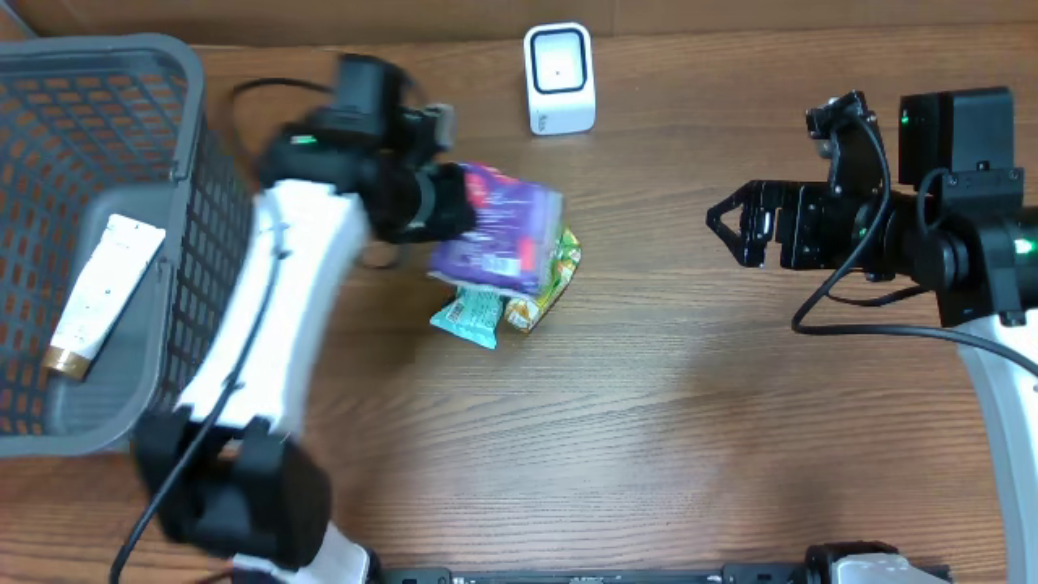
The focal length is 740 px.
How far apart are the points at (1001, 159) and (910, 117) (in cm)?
5.9
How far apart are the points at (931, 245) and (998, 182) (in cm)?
7.2
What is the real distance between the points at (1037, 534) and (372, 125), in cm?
50.0
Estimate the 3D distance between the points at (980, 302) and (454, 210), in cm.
41.5
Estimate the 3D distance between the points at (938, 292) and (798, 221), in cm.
13.4
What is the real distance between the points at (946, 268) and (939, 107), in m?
0.114
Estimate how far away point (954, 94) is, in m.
0.447
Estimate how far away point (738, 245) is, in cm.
58.2
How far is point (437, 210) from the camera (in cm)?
67.7
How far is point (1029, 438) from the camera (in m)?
0.394
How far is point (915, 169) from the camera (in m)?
0.483
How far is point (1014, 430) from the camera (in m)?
0.405
